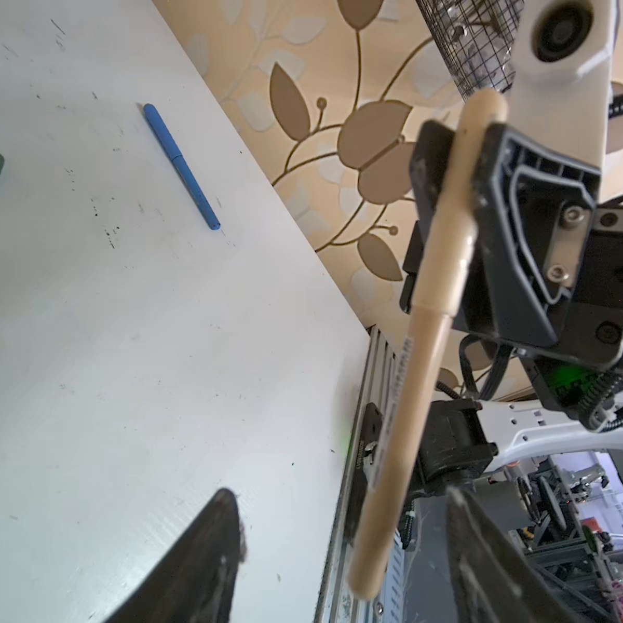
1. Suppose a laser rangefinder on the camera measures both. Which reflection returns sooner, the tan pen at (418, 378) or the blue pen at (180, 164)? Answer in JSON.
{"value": "the tan pen"}
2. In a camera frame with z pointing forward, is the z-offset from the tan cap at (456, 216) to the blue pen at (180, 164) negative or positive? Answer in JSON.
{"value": "positive"}
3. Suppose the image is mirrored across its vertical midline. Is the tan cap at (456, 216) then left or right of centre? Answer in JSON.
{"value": "left"}
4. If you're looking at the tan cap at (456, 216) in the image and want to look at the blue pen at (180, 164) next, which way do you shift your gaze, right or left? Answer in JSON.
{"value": "left"}
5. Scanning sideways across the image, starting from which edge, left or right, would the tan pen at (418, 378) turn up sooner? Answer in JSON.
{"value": "right"}
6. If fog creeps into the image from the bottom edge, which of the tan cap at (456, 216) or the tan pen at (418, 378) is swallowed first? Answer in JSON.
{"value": "the tan pen"}
